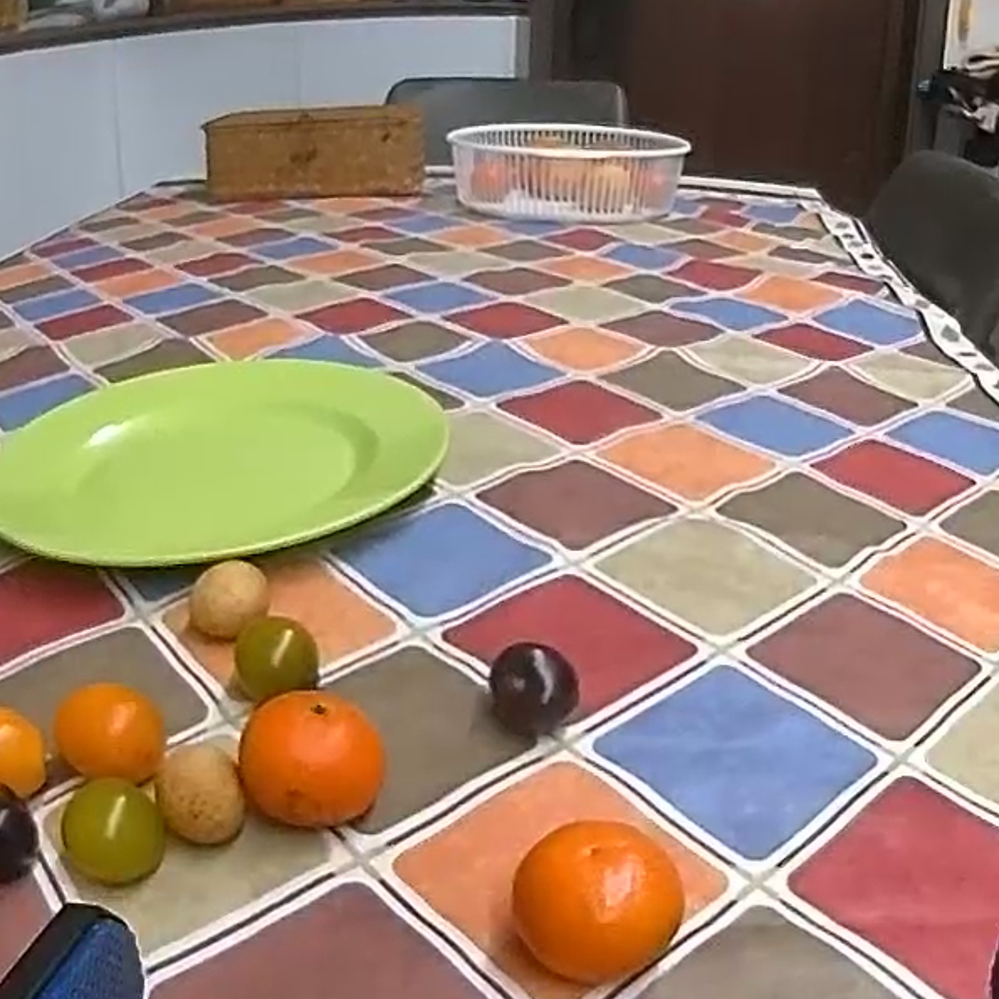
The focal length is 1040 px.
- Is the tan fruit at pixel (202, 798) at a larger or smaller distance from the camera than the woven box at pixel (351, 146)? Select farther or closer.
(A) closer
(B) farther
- A
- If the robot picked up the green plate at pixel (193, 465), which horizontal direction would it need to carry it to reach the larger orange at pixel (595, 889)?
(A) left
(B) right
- B
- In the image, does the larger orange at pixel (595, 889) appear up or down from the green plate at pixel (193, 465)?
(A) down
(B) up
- A
